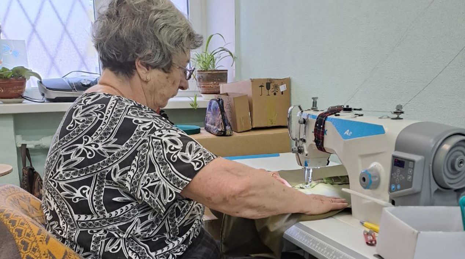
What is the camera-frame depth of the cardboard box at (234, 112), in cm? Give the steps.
Edge pixels: (234, 92), (234, 132)
True size parallel to the image plane ≈ 22.5 cm
Size in the image = 132 - 92 = 40 px
Focal length ≈ 340 px
Distance from the camera = focal length * true size / size in the image = 340 * 22.5 / 40 = 191.2 cm
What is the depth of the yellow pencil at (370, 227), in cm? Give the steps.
Edge pixels: (360, 221), (379, 230)
True size parallel to the image plane ≈ 5.4 cm
Size in the image = sqrt((379 - 360)^2 + (230 - 221)^2) = 21 px
Distance from the camera = focal length * true size / size in the image = 340 * 5.4 / 21 = 87.4 cm
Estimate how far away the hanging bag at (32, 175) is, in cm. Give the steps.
Edge pixels: (22, 144), (40, 198)
True size parallel to the image plane ≈ 38.9 cm
Size in the image = sqrt((40 - 22)^2 + (198 - 144)^2) = 57 px
Distance from the camera = focal length * true size / size in the image = 340 * 38.9 / 57 = 232.0 cm
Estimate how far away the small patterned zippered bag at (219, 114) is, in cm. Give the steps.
Edge pixels: (211, 99), (223, 136)
True size parallel to the image plane ≈ 22.2 cm
Size in the image = sqrt((223 - 211)^2 + (136 - 99)^2) = 39 px
Distance from the camera = focal length * true size / size in the image = 340 * 22.2 / 39 = 193.5 cm
